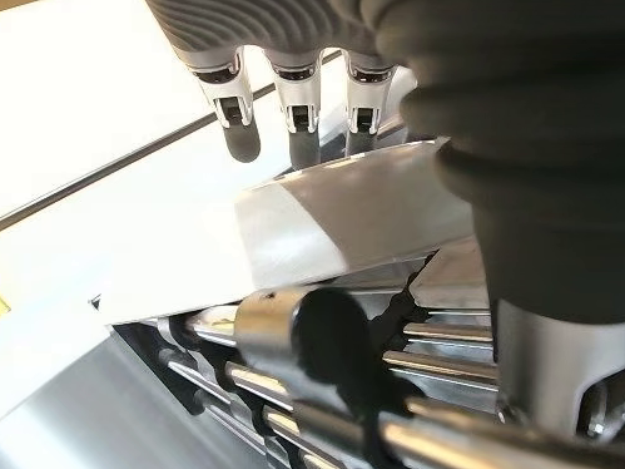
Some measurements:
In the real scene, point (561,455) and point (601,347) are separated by 1.8 centimetres, point to point.
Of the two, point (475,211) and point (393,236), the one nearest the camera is point (475,211).
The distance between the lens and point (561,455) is 5.2 centimetres.
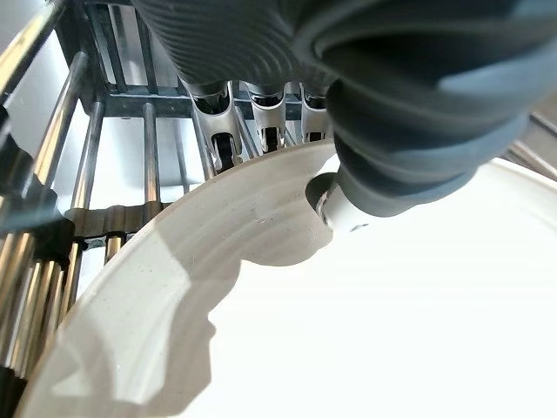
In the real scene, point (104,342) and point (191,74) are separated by 9.4 centimetres, point to point.
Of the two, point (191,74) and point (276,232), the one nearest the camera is point (191,74).
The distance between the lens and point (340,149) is 7.0 centimetres.
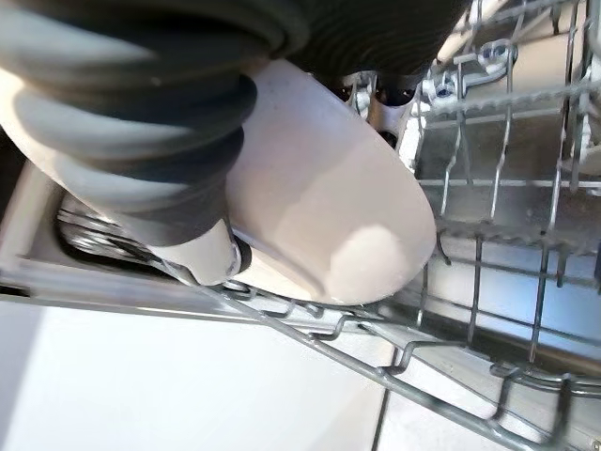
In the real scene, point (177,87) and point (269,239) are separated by 6.4 centimetres, point to point.
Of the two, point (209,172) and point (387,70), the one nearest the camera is point (209,172).
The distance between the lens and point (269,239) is 10.8 centimetres.
